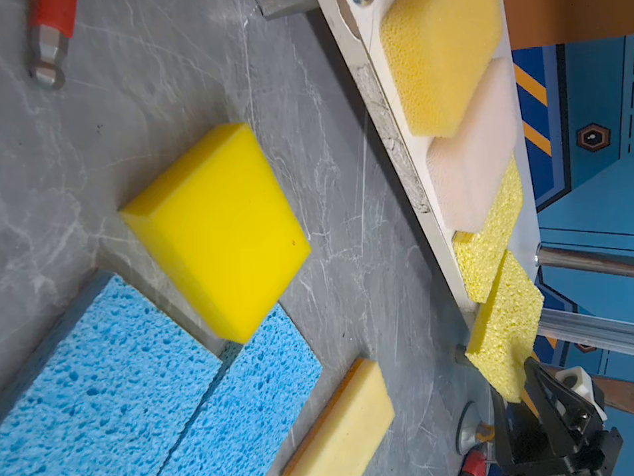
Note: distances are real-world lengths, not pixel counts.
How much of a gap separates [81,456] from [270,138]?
183mm

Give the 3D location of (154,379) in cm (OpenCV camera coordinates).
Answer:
(-7.5, 6.3, 21.7)

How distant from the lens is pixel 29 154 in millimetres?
190

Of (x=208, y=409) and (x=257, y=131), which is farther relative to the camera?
(x=257, y=131)

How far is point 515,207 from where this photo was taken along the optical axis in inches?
16.51

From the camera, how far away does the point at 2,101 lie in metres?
0.183

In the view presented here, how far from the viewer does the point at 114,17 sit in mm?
211

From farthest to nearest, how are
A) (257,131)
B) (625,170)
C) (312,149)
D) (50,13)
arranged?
(625,170) → (312,149) → (257,131) → (50,13)

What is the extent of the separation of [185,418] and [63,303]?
78 mm

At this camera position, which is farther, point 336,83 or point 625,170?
point 625,170

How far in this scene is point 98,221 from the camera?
21.0cm

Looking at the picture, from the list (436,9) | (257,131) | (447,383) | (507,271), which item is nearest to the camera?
(436,9)

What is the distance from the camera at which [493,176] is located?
33.1 cm

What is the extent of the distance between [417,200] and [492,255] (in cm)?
11.7

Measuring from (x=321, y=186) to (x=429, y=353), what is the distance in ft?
0.863

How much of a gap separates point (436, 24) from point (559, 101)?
438 millimetres

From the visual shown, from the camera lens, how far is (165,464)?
22.6 centimetres

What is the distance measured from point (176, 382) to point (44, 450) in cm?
5.8

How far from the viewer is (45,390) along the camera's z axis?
0.183 metres

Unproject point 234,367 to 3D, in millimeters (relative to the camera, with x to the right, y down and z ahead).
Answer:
(-45, 69, 256)

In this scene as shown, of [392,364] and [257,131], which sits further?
[392,364]

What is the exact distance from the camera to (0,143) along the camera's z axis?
0.601 ft

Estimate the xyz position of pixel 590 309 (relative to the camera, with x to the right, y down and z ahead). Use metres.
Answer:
(0.570, 0.139, 0.862)
